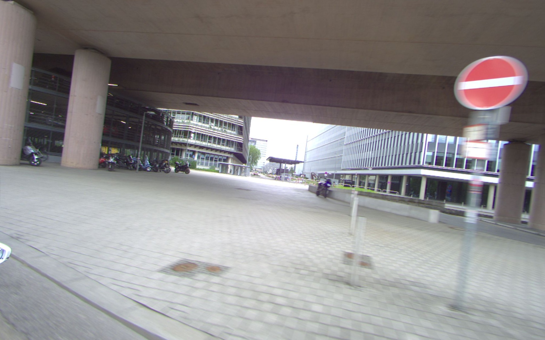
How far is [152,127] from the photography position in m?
29.4

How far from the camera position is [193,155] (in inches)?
2435

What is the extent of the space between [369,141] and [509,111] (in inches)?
3088

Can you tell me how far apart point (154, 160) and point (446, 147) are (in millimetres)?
48917

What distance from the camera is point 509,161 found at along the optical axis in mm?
25855

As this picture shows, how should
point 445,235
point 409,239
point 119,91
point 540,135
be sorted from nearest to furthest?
point 409,239
point 445,235
point 540,135
point 119,91

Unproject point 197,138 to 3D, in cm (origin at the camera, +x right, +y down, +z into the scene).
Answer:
(-1882, -938, 6882)

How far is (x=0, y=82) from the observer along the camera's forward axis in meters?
13.1

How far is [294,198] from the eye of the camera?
1460 cm

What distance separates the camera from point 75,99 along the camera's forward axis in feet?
57.2

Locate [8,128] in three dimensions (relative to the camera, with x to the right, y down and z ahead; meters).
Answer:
(-12.74, -2.27, 13.48)

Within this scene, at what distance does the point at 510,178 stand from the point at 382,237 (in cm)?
2664

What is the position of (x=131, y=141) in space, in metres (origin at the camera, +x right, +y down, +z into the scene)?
(-13.69, -3.38, 26.96)

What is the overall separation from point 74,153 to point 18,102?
170 inches

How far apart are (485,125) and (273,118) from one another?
29.4 metres

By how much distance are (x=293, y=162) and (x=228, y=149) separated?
18.0 meters

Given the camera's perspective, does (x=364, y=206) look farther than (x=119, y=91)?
No

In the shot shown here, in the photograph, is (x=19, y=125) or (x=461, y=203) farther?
(x=461, y=203)

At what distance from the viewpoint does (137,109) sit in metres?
27.2

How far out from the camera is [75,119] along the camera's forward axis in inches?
687

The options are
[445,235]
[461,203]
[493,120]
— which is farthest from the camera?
[461,203]

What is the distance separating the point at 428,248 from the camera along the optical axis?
6354 mm

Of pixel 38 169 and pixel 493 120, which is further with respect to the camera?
pixel 38 169
